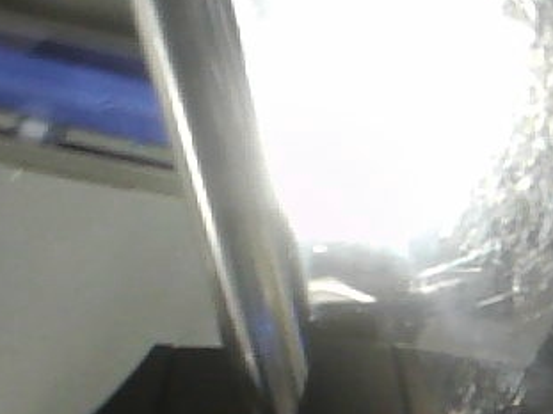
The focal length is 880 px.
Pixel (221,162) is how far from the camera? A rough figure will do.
about 5 in
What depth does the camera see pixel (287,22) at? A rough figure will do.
about 5 in
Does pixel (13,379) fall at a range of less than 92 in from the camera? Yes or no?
yes
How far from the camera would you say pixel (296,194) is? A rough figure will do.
about 6 in
